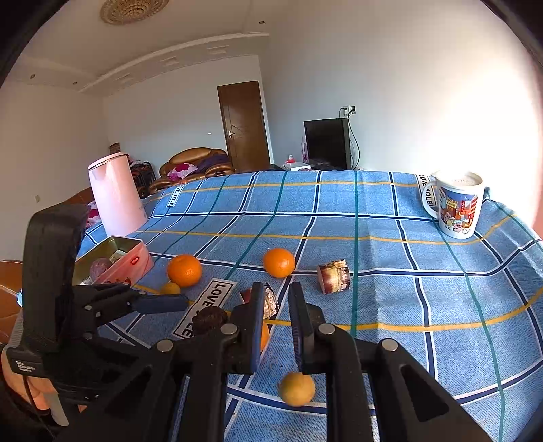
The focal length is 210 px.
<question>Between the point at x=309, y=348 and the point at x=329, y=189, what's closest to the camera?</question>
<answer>point at x=309, y=348</answer>
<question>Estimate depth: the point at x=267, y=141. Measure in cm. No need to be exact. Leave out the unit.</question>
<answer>430</answer>
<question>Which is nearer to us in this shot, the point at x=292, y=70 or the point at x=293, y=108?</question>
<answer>point at x=292, y=70</answer>
